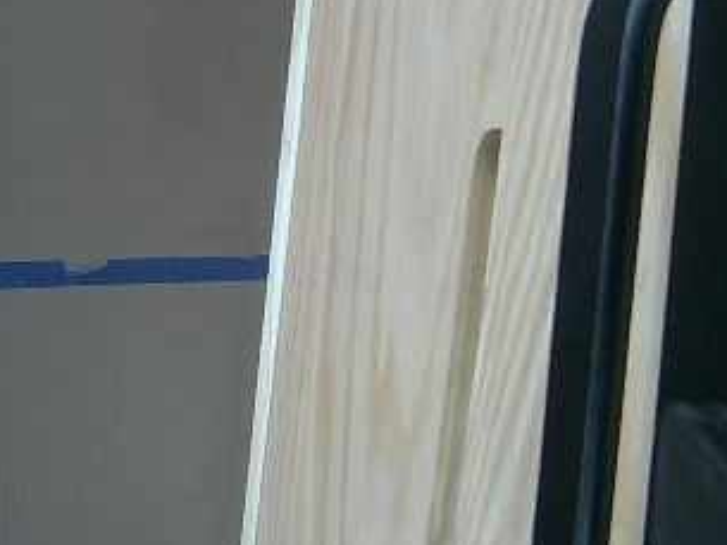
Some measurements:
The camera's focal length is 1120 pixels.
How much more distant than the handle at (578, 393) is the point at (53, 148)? approx. 188 mm
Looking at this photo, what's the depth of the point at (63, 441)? approx. 414 mm
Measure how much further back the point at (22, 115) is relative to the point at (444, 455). approx. 73 mm
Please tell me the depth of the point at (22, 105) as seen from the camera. approx. 383 mm
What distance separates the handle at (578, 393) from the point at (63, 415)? approx. 259 mm
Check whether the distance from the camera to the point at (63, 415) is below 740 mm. yes
